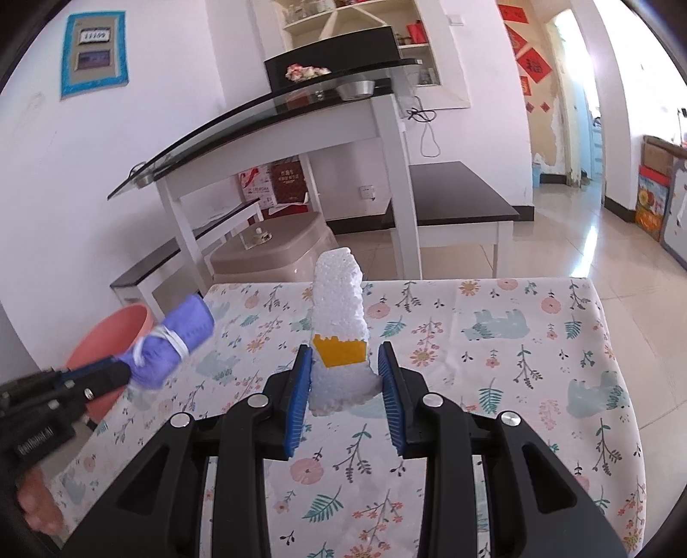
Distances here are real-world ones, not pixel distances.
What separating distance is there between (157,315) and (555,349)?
3.535ft

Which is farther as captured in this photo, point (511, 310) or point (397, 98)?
point (397, 98)

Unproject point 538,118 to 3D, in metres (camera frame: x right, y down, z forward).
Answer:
(2.034, -1.725, 1.793)

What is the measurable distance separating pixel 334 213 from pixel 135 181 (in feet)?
4.611

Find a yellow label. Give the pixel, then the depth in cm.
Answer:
(340,352), 11.6 cm

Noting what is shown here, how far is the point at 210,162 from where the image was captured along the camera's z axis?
19.90 inches

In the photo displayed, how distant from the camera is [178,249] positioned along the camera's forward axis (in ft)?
2.956

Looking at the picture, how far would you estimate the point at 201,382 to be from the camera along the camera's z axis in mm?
233

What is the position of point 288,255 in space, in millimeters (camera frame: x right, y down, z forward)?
(-119, -59, 556)

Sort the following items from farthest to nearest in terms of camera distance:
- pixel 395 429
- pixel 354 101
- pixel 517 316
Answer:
pixel 354 101, pixel 517 316, pixel 395 429

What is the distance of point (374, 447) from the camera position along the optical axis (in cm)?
15.2

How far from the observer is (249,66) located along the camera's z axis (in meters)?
1.284

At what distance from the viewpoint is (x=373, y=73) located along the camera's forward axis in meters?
0.256

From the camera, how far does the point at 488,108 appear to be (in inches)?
44.86

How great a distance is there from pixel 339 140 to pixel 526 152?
148.9 centimetres

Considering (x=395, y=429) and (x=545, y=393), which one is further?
(x=545, y=393)

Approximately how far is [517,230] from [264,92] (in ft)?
6.228

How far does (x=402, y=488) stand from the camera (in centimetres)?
12.2
